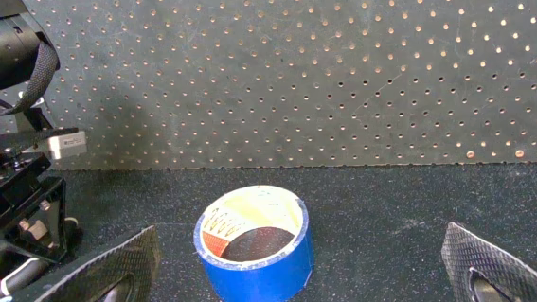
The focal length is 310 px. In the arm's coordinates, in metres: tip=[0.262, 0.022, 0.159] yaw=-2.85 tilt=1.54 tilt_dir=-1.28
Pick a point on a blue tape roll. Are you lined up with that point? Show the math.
Blue tape roll: at (253, 243)
Where the gripper would land, going straight down: below the image
Error right in the image ≈ -0.062 m
Error up in the image ≈ 0.127 m
Image right, in the arm's axes = (cos(yaw), sin(yaw)) = (cos(-2.85), sin(-2.85)) = (-0.958, -0.287)
Image up, in the arm's axes = (-sin(yaw), cos(yaw)) = (0.287, -0.958)
Move = error right × image right + error up × image up = -0.062 × (-0.958, -0.287) + 0.127 × (0.287, -0.958) = (0.096, -0.104) m
New position = tip + move = (0.262, 0.022) + (0.096, -0.104) = (0.358, -0.082) m
Distance to move = √(0.096² + (-0.104)²) = 0.142 m
Lined up (within 0.02 m)? 0.142 ≥ 0.02, so no
